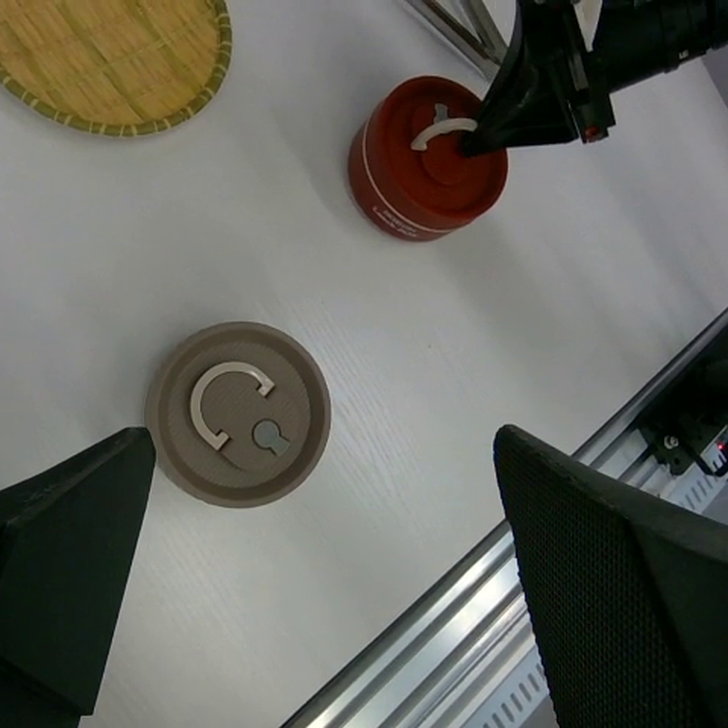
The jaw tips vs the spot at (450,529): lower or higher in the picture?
Higher.

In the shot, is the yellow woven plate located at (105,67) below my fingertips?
Nope.

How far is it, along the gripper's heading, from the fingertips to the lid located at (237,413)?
Around 13.0 cm.

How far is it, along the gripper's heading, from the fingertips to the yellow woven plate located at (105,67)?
Around 34.5 cm.

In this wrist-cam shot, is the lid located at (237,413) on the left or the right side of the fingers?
Left.

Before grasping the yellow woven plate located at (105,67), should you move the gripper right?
Nope.

